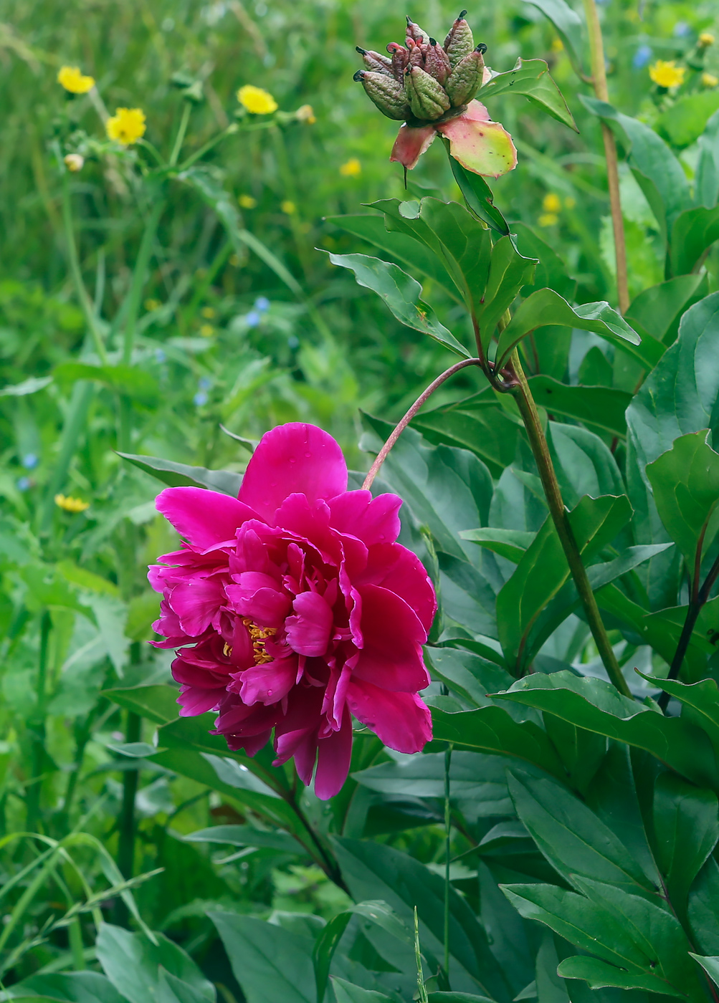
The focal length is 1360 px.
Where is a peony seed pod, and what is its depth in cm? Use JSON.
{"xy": [466, 78], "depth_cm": 44.5}
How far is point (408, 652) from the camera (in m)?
0.447
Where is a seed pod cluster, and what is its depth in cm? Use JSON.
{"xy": [424, 74], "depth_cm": 44.2}
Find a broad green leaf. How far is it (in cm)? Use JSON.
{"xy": [563, 317], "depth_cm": 46.0}
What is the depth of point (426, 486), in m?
0.607
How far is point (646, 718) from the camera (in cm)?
50.0
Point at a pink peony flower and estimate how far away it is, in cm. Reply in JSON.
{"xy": [296, 609], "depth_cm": 44.0}
